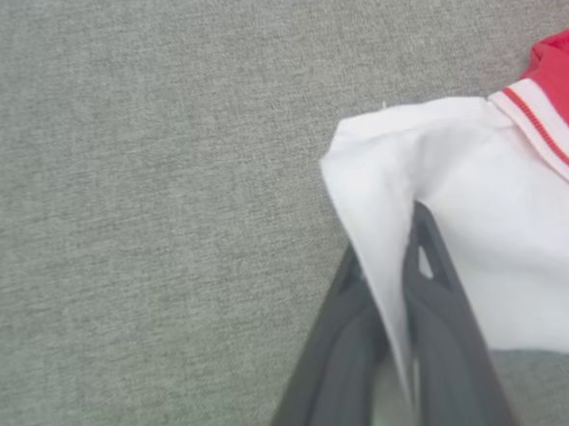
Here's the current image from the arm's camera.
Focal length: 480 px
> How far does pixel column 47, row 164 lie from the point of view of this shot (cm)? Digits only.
18.6
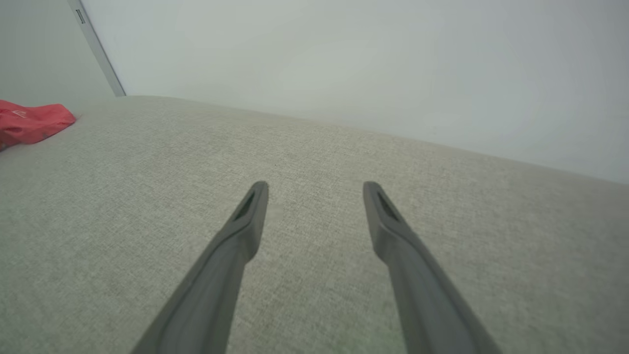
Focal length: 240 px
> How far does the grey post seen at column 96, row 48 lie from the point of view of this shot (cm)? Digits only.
71.8
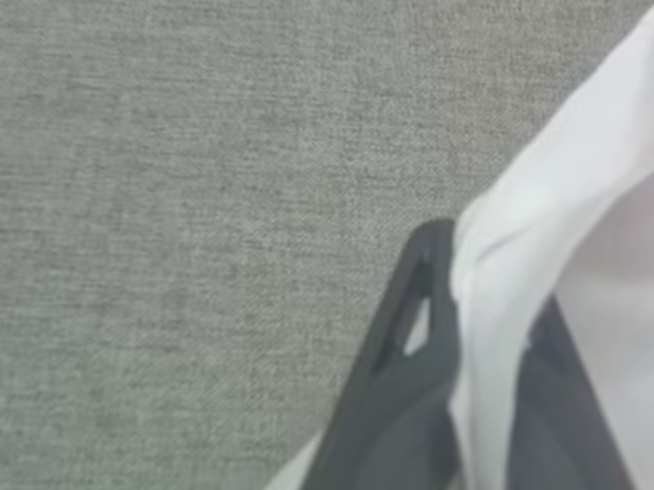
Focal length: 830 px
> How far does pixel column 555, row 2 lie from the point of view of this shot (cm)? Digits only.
19.2
